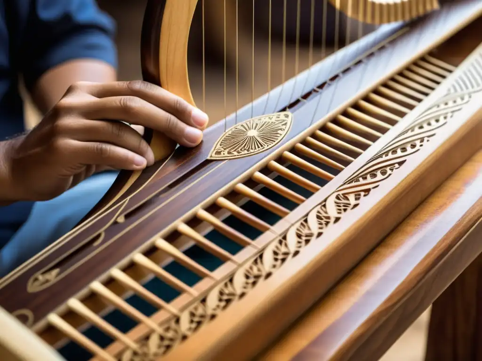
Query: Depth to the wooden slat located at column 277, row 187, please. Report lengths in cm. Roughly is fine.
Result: roughly 50cm
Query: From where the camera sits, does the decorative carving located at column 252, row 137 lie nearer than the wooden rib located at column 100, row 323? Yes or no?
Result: no
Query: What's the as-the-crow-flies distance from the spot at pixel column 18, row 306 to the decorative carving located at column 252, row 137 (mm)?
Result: roughly 207mm
